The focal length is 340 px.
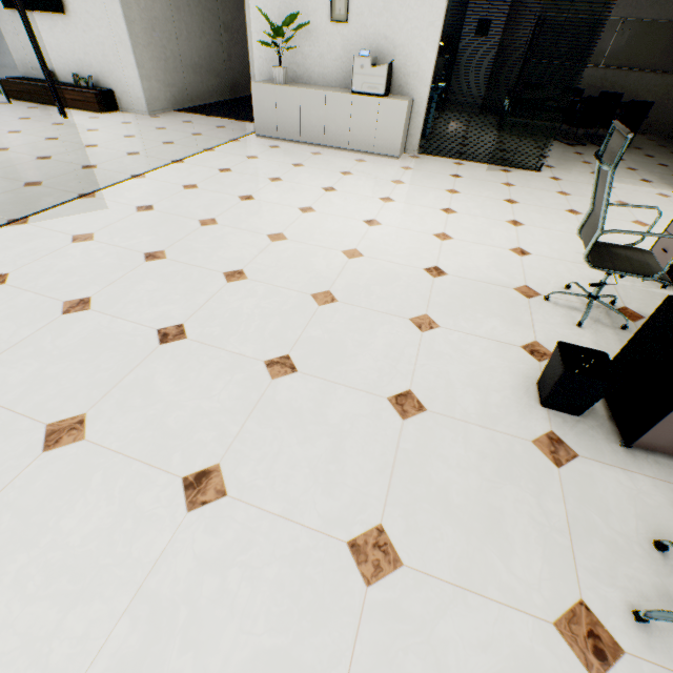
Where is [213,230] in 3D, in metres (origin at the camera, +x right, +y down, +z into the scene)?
(-1.17, -1.01, 3.22)

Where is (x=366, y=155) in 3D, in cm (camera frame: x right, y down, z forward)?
(50, -304, 564)

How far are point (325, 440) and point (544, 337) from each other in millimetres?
1728

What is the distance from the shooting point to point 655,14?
7836mm

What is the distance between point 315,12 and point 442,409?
6.31 metres

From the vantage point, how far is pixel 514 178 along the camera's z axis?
5.20 meters

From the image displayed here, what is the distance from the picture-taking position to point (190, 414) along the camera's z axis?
66.7 inches

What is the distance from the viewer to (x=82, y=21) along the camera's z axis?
6.11 meters

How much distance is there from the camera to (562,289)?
2.83m

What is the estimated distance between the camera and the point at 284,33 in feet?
17.3

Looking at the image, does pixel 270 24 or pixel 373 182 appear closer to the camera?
pixel 373 182

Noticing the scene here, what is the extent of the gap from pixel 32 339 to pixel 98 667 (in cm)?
178

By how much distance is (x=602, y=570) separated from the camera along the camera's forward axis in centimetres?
130

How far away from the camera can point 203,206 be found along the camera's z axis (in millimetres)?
3625

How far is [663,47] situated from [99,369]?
13.2 meters

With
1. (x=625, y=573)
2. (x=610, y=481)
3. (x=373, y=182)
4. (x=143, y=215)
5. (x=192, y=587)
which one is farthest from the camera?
(x=373, y=182)

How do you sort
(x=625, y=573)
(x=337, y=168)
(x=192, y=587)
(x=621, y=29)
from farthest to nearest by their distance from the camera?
1. (x=621, y=29)
2. (x=337, y=168)
3. (x=625, y=573)
4. (x=192, y=587)

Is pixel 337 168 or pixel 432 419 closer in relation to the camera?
pixel 432 419

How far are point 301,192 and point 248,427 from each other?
3304 mm

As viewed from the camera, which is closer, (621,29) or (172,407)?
(172,407)

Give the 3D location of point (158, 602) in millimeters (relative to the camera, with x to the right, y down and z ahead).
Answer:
(-605, 901, 1142)

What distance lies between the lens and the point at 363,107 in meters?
5.24

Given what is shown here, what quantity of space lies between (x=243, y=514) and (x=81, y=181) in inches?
176
